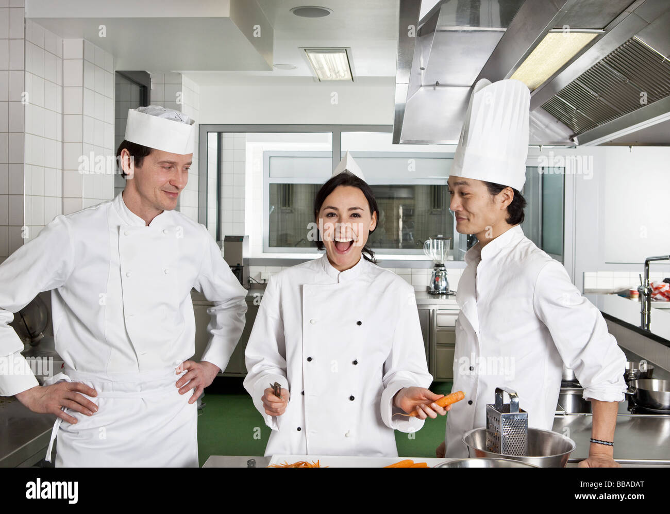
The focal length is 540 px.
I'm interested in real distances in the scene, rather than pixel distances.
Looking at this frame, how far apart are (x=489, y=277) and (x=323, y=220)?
48cm

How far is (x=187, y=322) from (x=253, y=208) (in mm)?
3786

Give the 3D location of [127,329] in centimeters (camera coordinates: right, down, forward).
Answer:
(-57, 20, 149)

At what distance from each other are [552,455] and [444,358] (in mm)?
3373

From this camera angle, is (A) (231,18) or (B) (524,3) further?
(A) (231,18)

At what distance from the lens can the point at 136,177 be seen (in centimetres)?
158

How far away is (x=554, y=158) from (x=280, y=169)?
251 centimetres

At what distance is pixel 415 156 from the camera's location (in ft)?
16.9

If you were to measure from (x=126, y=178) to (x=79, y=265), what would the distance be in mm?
291

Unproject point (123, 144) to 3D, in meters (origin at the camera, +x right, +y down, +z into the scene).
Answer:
(-0.63, -0.34, 1.62)

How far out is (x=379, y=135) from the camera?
205 inches

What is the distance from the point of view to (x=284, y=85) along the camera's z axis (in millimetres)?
4945

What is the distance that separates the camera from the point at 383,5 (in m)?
3.21

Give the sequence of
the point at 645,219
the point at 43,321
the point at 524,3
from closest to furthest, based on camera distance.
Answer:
the point at 524,3, the point at 43,321, the point at 645,219

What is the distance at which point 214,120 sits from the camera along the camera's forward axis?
5012 millimetres

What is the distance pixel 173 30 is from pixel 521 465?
2966 millimetres

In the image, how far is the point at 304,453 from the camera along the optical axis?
1.44m

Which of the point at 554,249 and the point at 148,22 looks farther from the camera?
the point at 554,249

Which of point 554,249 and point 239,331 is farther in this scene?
point 554,249

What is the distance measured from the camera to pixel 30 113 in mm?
2904

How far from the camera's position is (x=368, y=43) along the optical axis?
383 cm

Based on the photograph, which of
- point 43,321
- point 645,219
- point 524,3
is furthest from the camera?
point 645,219

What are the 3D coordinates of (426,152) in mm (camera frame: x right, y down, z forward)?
(869, -993, 5121)
